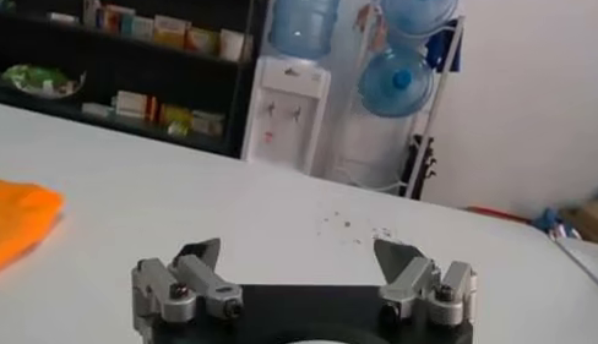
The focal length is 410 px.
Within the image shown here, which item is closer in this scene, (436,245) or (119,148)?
(436,245)

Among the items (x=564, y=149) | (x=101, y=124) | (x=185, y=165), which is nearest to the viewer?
(x=185, y=165)

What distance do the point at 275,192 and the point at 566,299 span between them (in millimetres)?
395

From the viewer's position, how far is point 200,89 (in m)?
1.903

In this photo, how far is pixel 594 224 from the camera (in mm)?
1804

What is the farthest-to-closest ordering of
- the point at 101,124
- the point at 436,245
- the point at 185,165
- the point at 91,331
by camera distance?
the point at 101,124, the point at 185,165, the point at 436,245, the point at 91,331

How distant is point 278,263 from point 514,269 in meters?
0.324

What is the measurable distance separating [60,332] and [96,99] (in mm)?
1920

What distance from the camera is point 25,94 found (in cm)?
176.5

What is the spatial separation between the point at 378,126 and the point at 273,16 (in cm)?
70.9

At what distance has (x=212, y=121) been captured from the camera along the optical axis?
186.2 cm

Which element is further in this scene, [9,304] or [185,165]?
[185,165]

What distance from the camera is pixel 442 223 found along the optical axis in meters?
0.644

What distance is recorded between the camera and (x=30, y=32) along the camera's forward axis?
187.3 centimetres

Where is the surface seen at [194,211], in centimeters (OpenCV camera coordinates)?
(-13.4, 5.0, 51.2)

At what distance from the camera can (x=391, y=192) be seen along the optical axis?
6.435 ft

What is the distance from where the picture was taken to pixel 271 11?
1711 mm

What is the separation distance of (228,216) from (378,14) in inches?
48.76

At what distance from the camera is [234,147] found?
1837mm

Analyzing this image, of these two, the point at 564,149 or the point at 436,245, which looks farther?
the point at 564,149

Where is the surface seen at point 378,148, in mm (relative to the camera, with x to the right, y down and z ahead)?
(375, -113, 1962)

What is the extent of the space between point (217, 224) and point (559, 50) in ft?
6.137

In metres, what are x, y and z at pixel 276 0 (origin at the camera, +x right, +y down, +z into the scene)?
(-0.090, -0.673, 1.561)
